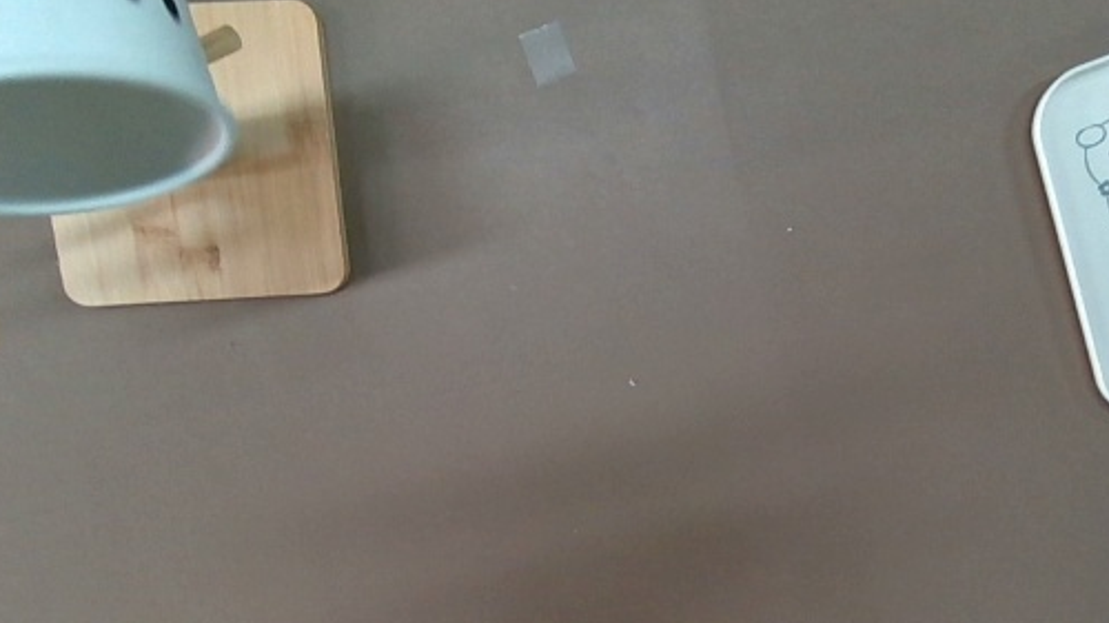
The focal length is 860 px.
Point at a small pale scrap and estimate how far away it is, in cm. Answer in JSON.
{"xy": [546, 49], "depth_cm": 48.9}
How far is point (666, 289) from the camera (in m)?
0.519
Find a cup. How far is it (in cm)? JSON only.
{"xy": [114, 98], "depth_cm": 25.0}
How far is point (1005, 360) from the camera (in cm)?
53.7
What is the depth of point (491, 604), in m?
0.551
